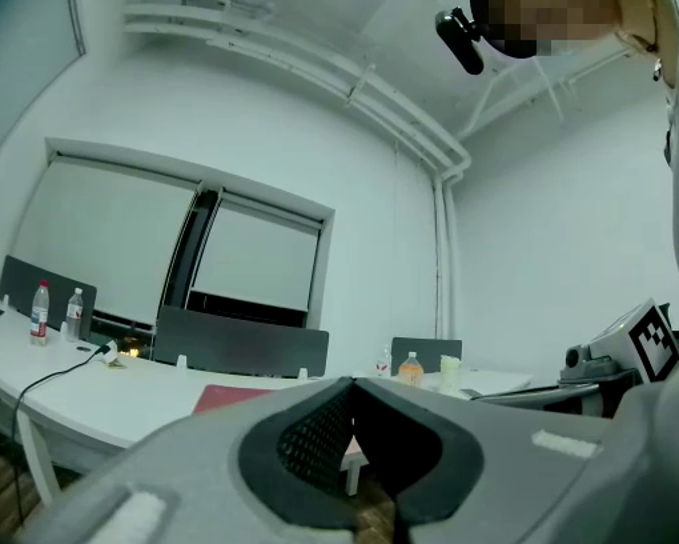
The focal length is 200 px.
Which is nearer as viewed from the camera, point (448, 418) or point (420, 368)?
point (448, 418)

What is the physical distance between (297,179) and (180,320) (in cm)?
99.5

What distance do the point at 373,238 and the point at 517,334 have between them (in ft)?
4.410

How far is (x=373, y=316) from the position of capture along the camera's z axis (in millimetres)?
1252

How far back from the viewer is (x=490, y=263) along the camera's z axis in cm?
152.1

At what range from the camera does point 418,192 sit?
5.951 ft

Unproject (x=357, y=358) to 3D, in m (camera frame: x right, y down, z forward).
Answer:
(0.105, 0.513, 1.134)

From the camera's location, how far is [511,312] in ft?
4.158

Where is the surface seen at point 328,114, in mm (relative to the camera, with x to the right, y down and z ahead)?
(-106, -1332, 1460)

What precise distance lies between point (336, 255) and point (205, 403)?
0.961 meters

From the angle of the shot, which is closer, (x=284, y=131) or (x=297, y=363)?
(x=297, y=363)

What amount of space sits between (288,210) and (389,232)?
2.458 feet

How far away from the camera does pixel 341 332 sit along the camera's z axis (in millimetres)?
1115

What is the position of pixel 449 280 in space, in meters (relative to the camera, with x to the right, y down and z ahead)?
(0.997, 0.073, 1.681)

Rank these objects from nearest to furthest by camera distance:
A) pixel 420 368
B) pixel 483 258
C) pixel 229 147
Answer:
pixel 420 368, pixel 229 147, pixel 483 258

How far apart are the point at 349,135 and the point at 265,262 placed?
1.248 m

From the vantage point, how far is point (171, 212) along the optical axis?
3.043 feet

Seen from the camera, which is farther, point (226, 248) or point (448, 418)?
point (226, 248)

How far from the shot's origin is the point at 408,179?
1.772m

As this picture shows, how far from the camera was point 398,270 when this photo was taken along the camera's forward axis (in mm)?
1456

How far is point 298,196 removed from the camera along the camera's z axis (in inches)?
46.35

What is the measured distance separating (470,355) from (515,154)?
6.519ft

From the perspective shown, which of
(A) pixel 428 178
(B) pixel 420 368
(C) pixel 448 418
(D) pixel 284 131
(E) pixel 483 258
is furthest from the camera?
(A) pixel 428 178
